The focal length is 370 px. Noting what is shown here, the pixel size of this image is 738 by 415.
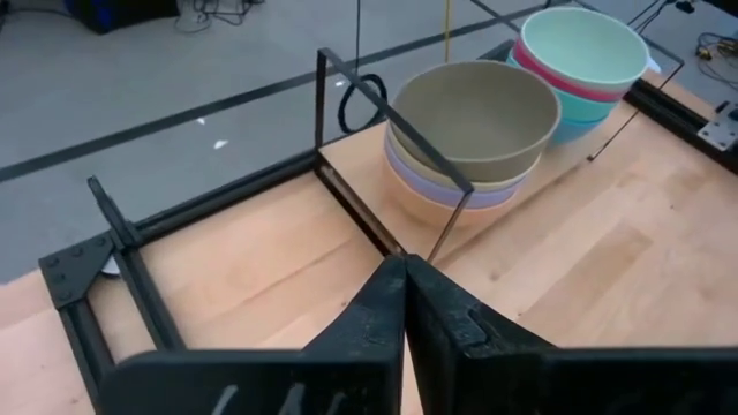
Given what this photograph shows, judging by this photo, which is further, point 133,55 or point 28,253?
point 133,55

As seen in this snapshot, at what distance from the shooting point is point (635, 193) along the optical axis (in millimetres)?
566

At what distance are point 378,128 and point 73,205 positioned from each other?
136.1cm

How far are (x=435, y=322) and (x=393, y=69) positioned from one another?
2175mm

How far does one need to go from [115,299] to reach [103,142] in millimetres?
1466

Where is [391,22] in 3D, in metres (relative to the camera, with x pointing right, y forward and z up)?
(0.124, 2.366, 1.198)

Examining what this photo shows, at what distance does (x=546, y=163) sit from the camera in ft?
1.672

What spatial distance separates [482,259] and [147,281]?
1.194ft

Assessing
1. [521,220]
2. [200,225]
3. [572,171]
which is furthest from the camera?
[572,171]

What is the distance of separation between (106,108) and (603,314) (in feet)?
6.310

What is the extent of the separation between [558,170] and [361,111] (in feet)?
4.474

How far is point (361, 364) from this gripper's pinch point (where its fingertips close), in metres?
0.076

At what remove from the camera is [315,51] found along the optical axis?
81.27 inches

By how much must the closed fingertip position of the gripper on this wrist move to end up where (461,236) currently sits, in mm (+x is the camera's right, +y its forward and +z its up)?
(91, 309, -10)

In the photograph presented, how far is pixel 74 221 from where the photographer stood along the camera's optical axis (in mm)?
1290

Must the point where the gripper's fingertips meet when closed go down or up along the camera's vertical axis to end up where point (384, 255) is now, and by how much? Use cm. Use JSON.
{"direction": "down", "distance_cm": 3.3}

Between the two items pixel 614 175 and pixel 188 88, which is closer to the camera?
pixel 614 175

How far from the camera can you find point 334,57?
0.346m

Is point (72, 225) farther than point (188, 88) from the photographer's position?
No

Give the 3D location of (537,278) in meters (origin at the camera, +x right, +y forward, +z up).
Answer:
(0.201, 0.451, -0.082)

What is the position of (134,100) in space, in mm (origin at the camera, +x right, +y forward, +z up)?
(-1061, 1652, 491)

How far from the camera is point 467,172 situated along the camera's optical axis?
11.78 inches

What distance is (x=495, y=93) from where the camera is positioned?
1.246 ft

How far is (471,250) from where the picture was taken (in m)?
0.458

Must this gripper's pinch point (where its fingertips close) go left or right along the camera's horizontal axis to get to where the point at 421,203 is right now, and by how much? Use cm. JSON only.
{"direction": "right", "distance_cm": 3.7}

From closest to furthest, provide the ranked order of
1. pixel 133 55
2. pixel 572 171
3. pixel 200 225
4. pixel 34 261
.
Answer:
pixel 200 225 → pixel 572 171 → pixel 34 261 → pixel 133 55

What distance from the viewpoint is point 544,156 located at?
0.516 m
